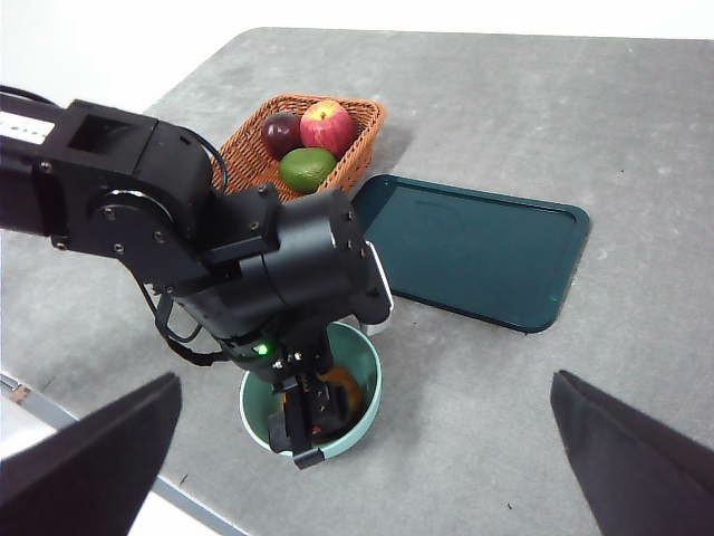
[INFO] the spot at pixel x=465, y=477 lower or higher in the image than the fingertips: Lower.
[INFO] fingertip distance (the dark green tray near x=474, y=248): 42.6 cm.
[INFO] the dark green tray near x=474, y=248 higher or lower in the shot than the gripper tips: Higher.
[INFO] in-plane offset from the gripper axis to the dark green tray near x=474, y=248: Right: 11.5 cm, then down: 10.2 cm.
